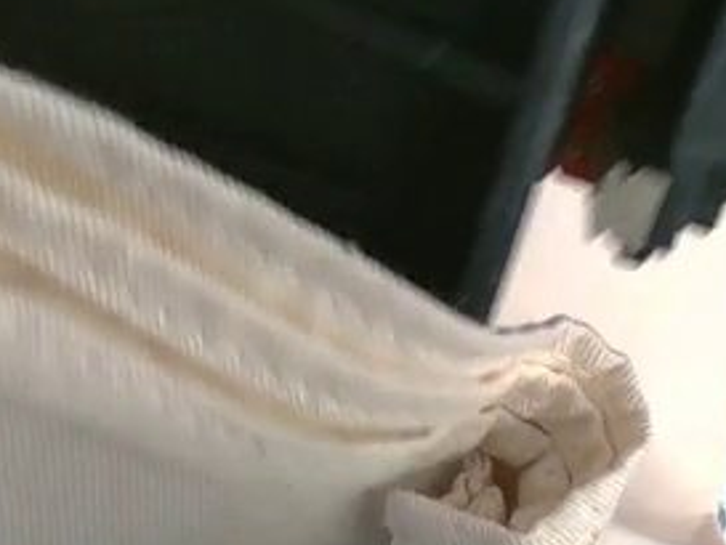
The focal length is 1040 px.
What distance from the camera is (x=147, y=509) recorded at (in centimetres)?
12.1

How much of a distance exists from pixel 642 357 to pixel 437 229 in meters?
0.252

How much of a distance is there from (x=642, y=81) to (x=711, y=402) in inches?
11.76

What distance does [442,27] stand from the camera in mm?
102

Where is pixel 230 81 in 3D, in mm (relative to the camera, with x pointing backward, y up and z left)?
(-109, 18, 12)

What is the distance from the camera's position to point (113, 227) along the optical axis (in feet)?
0.350

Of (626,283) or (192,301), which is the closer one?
(192,301)

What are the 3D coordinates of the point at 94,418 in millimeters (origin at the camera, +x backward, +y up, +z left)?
(-114, -16, 28)

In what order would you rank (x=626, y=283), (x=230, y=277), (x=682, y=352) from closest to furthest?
1. (x=230, y=277)
2. (x=626, y=283)
3. (x=682, y=352)

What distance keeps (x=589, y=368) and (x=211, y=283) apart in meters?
0.044

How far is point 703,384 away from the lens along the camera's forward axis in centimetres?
37.8

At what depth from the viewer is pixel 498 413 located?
0.120 m

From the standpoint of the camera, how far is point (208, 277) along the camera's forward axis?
107mm

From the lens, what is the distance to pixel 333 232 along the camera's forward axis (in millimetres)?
111

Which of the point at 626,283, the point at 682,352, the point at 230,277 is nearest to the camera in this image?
the point at 230,277

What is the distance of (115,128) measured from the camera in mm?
106

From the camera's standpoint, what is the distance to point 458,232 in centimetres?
10.8

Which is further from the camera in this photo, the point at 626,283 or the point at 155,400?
the point at 626,283

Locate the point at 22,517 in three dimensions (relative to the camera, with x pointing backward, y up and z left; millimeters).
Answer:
(-121, -28, 37)

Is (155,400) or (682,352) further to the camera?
(682,352)

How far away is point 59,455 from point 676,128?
0.246ft
